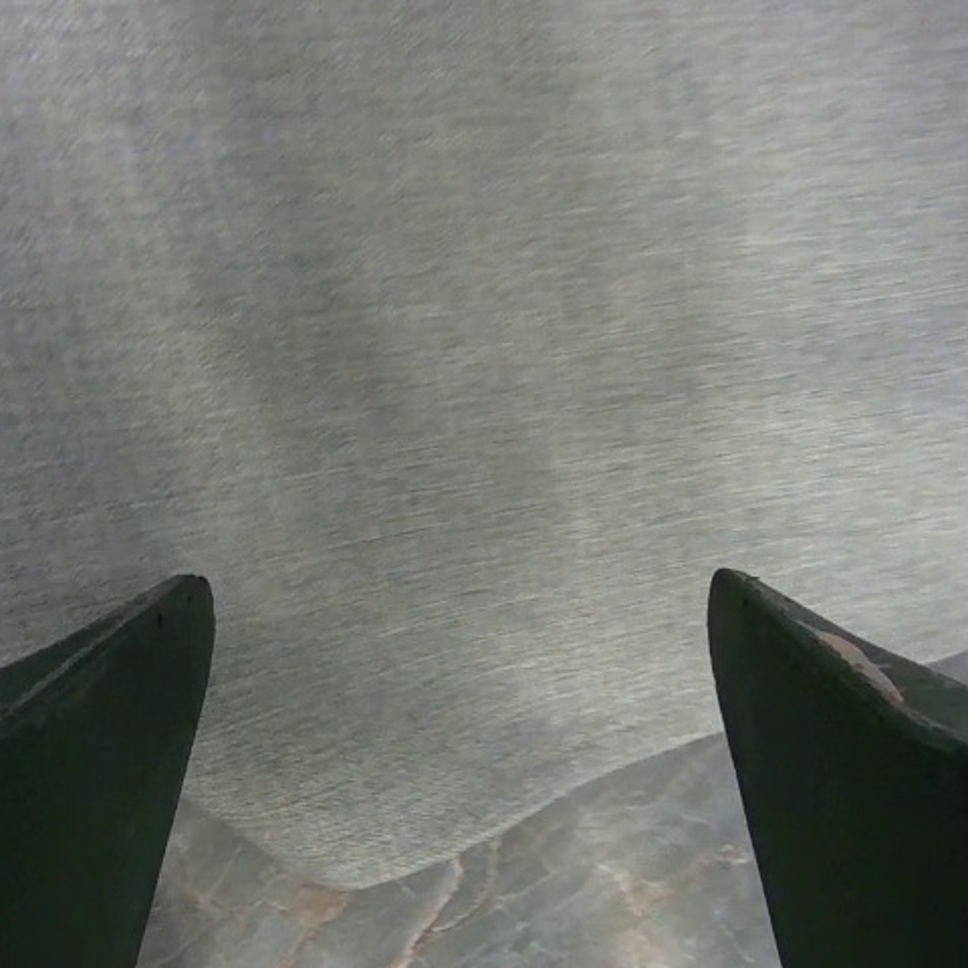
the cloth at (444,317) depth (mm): 174
